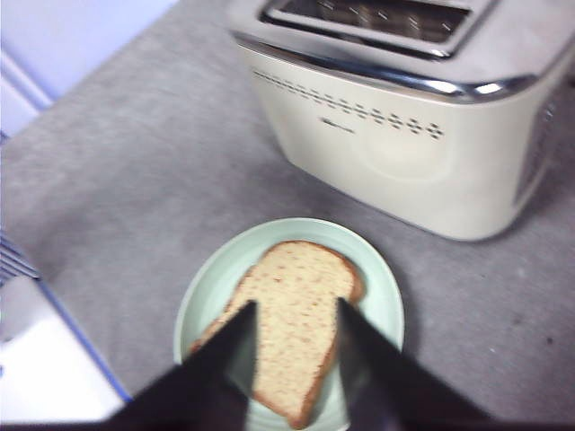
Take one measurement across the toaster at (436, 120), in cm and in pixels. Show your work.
True span ~ 23.4 cm
Opposite edges: (269, 120), (553, 120)
Span in the image = 553 - 269 = 284 px
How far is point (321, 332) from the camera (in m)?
0.333
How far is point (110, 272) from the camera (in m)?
0.461
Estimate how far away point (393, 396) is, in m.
0.072
